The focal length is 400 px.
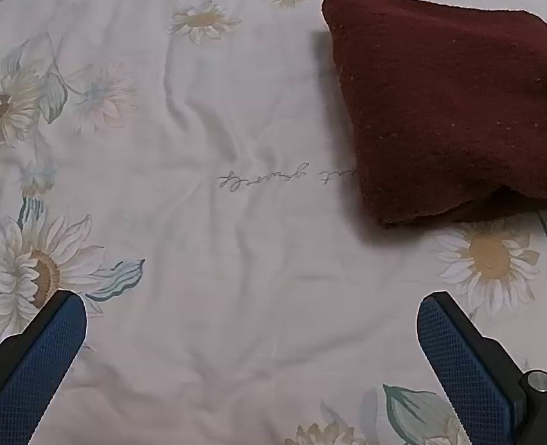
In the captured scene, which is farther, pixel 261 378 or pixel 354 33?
pixel 354 33

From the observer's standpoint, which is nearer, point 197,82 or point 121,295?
point 121,295

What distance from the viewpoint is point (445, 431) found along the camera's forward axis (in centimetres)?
23.3

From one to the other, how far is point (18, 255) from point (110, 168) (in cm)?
11.4

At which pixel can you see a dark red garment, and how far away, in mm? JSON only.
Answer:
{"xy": [471, 105], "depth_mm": 261}

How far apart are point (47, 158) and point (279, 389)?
0.287m

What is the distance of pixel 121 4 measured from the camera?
17.18 inches

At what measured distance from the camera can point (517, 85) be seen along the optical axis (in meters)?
0.271

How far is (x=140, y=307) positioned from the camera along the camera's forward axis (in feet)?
0.897

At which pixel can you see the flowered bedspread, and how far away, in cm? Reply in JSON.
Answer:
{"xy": [182, 105], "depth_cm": 35.4}

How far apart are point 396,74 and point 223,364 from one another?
24.3cm

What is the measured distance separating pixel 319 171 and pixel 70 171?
0.221 meters

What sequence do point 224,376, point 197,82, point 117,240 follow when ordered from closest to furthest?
point 224,376 < point 117,240 < point 197,82

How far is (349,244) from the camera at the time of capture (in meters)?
0.293

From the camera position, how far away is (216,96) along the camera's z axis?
1.174ft

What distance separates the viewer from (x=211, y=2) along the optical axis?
1.393 ft

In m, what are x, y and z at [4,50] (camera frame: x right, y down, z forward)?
(-0.366, -0.225, 0.409)

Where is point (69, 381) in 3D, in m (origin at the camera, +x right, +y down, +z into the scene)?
(-0.147, 0.122, 0.249)

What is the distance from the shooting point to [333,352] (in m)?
0.262
